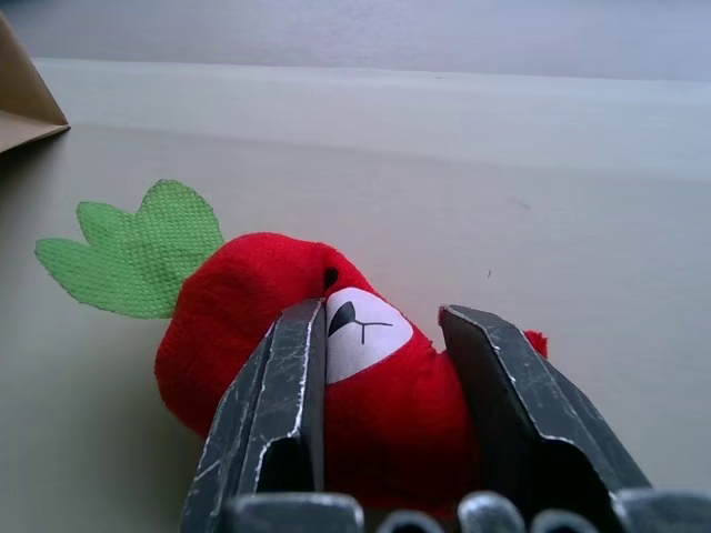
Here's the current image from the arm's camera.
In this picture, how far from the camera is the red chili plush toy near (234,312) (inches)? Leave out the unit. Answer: 3.8
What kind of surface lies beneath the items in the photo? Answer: They are on a plain, pale, smooth surface.
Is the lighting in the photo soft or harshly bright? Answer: Soft and somewhat dim
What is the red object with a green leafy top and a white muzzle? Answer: A plush toy
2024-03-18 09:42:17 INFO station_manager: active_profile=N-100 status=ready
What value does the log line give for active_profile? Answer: N-100
